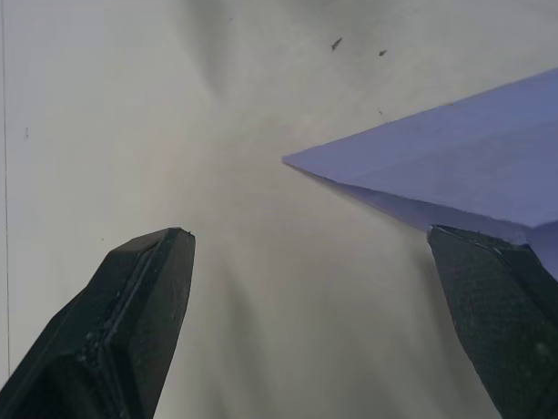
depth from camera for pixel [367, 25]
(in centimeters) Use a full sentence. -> Looking through the camera, pixel [367, 25] is about 14.5 centimeters away.
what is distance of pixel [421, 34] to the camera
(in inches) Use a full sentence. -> Pixel [421, 34] sits 5.2 inches from the camera.
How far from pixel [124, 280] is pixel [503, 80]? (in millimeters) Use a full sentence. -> The Euclidean distance from pixel [503, 80] to pixel [124, 280] measures 124 millimeters.
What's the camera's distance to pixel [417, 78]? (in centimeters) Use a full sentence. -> In this image, the depth of pixel [417, 78] is roughly 12.8 centimeters.
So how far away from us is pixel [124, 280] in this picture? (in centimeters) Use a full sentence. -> Relative to the camera, pixel [124, 280] sits at a depth of 6.5 centimeters.
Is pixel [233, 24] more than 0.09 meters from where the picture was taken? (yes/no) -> Yes.
